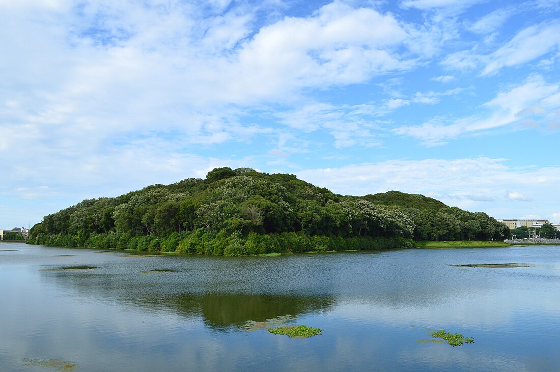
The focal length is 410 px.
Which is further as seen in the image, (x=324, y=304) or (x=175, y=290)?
(x=175, y=290)

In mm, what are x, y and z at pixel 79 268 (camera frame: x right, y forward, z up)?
(-23949, 49031, -9860)

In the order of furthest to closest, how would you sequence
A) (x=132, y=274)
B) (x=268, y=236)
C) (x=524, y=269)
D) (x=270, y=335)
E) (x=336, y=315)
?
(x=268, y=236) → (x=524, y=269) → (x=132, y=274) → (x=336, y=315) → (x=270, y=335)

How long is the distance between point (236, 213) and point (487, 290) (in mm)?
50263

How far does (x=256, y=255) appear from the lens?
73.4 metres

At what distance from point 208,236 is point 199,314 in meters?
56.3

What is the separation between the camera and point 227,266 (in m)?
50.3

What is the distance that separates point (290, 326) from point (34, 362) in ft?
34.6

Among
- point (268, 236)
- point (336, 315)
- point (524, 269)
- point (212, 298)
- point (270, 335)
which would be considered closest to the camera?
point (270, 335)

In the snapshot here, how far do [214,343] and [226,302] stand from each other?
30.1ft

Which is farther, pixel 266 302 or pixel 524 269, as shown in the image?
pixel 524 269

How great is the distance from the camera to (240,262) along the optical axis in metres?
56.6

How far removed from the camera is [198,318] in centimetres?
2184

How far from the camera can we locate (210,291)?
30453 millimetres

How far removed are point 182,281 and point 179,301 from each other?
10.0 m

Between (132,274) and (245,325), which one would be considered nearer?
(245,325)

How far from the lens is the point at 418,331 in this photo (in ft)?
63.4

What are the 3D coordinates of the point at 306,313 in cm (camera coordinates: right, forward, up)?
(147, 2298, -713)

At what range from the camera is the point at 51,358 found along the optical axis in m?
15.4

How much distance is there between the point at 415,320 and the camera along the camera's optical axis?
70.9 feet

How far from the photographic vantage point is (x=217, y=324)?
20531mm

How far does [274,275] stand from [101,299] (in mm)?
17669

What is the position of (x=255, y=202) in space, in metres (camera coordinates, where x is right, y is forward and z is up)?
(-4.61, 78.19, -3.11)
